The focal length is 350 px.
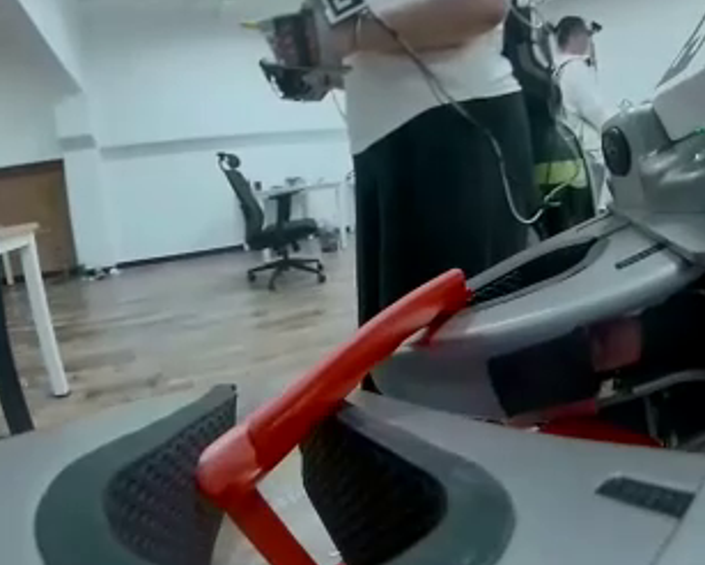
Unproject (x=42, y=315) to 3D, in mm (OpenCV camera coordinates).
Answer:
(-1194, 191, 1039)

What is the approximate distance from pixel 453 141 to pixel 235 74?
3970 mm

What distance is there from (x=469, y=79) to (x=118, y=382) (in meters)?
1.626

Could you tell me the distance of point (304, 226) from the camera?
2725 mm

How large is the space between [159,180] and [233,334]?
2.661 m

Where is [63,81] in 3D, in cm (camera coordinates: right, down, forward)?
(-272.2, -189.3, 220.2)

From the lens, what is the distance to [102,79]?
271.5 centimetres

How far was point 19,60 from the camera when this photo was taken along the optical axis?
2.166 metres

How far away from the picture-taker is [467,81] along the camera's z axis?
0.527 m

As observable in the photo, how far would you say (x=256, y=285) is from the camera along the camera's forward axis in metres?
2.661

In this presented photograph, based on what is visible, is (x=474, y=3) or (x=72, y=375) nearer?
(x=474, y=3)

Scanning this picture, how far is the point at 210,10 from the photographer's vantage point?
120.92 inches

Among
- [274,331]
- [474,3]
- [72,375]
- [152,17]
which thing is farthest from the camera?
[152,17]

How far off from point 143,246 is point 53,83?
2.094 m

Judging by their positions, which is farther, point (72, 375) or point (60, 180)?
point (60, 180)

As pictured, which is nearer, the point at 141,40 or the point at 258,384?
the point at 258,384

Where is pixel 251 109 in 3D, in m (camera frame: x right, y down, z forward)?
(-1.151, -2.087, 3.706)

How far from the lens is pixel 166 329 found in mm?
1868

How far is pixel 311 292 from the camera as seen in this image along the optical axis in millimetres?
2455

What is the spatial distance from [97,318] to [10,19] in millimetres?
2145

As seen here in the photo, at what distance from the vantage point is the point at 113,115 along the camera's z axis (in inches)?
114.48

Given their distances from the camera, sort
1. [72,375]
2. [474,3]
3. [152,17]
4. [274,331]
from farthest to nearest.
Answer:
[152,17] > [274,331] > [72,375] > [474,3]

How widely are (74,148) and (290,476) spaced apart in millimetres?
3827
